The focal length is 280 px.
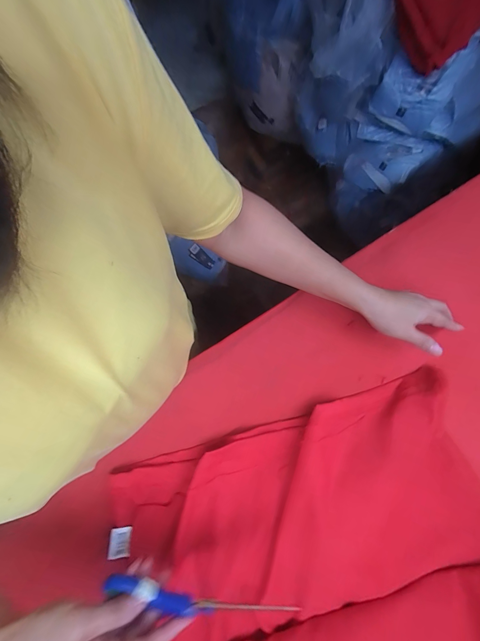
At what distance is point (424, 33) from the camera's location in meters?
0.859

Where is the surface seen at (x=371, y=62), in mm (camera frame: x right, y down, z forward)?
(422, -802, 957)

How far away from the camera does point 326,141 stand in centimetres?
125.3

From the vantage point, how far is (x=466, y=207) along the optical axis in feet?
1.585

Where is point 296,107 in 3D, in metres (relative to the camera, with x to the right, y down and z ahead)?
(0.248, -0.888, 1.285)

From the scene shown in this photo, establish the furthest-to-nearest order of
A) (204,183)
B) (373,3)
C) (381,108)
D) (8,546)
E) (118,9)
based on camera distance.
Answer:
1. (381,108)
2. (373,3)
3. (8,546)
4. (204,183)
5. (118,9)

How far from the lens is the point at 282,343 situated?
0.420 meters

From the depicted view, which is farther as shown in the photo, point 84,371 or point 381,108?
point 381,108

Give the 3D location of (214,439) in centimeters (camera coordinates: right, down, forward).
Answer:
(-3.4, 16.6, 36.3)

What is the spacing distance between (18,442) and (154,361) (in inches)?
4.38

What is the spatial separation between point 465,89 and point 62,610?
1.471 meters

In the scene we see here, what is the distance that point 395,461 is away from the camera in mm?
326

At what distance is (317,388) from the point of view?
39.1 centimetres

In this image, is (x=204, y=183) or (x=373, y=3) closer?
(x=204, y=183)

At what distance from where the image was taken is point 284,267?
0.356 meters

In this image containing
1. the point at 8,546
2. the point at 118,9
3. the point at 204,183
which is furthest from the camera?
the point at 8,546

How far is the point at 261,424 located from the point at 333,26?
131.7cm

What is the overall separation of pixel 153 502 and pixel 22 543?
14.0cm

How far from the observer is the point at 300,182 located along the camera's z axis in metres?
1.455

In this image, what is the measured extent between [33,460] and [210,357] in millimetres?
240

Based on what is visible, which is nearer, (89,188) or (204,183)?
(89,188)

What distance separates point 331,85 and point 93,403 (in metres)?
1.327

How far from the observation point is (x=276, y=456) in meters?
0.349
